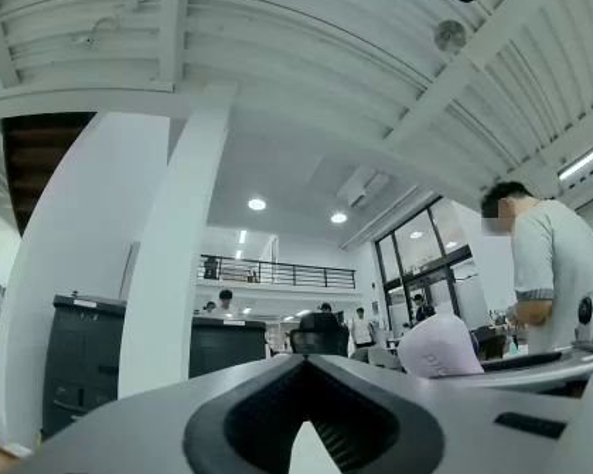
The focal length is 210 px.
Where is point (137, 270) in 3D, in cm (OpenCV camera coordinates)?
(-57.5, 11.5, 67.0)

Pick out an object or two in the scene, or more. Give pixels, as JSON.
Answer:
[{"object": "soap", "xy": [438, 347]}]

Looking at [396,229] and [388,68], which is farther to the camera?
[396,229]

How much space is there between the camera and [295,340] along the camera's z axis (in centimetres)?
166.3

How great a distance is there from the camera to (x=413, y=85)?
1374 millimetres

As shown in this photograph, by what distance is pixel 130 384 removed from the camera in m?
0.493

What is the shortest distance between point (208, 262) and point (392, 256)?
572.1 cm

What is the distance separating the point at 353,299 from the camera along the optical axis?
22.224 ft

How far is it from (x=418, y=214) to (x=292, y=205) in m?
3.721

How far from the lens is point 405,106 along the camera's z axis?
1545 mm

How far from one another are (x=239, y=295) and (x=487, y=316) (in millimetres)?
5974

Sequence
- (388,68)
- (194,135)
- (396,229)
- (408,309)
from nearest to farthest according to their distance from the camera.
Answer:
(194,135), (388,68), (408,309), (396,229)

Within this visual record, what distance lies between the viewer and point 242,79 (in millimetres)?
1397

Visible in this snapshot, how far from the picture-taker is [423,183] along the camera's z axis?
2.036 m

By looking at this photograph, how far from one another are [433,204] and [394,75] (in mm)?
4955

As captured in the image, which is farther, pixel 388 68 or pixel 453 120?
pixel 453 120

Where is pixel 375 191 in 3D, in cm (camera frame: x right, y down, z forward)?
(218.5, -127.9, 566.9)

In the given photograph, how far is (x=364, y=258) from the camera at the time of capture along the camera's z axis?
23.467 feet
